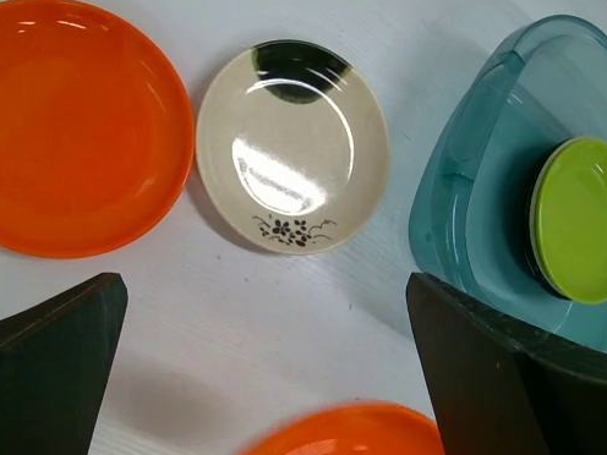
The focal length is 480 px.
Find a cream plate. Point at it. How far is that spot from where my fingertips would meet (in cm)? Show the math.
Where the fingertips would meet: pixel (263, 283), depth ~ 14.9 cm
Cream plate: pixel (294, 153), depth ~ 34.7 cm
Ahead = object depth - fingertip depth = 34.7 - 14.9 = 19.8 cm
Right of the fingertips ~ 1.4 cm
Down from the fingertips ~ -7.2 cm
Total distance = sqrt(ahead**2 + right**2 + down**2) = sqrt(19.8**2 + 1.4**2 + (-7.2)**2) = 21.1 cm
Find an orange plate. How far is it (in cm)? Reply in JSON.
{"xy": [52, 122], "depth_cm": 28.2}
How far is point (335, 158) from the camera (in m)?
0.360
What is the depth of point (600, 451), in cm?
6.1
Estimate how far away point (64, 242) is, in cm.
28.1
